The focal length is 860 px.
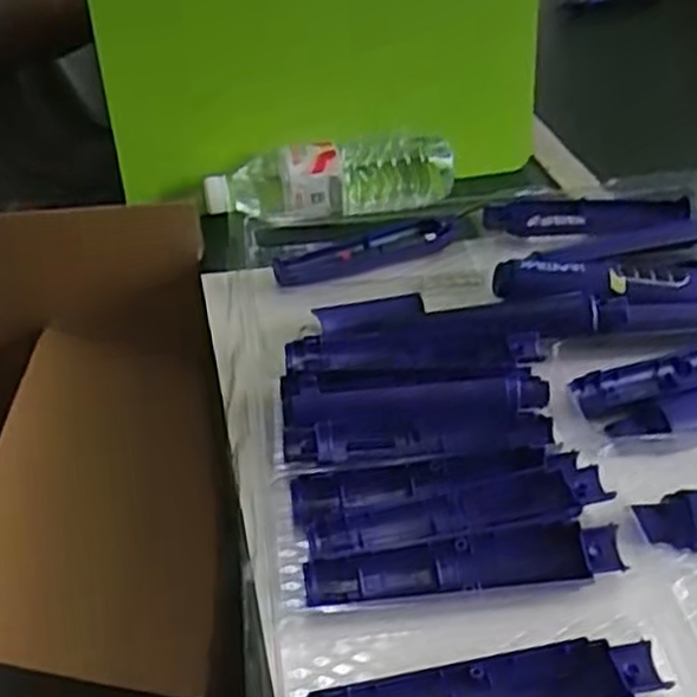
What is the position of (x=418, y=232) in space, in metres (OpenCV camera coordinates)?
(0.060, -0.100, 0.765)

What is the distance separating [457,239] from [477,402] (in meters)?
0.247

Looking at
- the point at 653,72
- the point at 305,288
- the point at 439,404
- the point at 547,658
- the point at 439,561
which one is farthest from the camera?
the point at 653,72

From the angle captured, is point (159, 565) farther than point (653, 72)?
No

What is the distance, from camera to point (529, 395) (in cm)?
56.4

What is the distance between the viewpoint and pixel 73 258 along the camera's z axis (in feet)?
2.553

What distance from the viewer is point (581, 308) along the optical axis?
613mm

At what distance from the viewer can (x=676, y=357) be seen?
0.610m

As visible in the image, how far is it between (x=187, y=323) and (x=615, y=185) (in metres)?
0.420

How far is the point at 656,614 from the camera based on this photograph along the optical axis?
0.436m

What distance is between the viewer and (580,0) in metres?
1.427

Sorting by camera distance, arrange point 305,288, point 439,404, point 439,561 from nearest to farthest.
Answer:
point 439,561
point 439,404
point 305,288

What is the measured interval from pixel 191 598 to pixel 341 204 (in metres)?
0.382

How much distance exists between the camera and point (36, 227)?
75.1cm

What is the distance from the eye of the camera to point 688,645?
16.63 inches

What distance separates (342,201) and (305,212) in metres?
0.035

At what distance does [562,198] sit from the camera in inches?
31.46

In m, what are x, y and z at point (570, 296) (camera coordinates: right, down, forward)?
(0.156, -0.035, 0.618)

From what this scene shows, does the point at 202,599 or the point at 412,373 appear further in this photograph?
the point at 202,599

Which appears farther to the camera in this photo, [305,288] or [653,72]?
[653,72]

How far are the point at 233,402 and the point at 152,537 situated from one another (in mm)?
230

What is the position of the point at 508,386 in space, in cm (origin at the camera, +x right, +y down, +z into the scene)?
(10.3, 2.5, 56.1)

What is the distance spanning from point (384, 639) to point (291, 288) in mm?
349
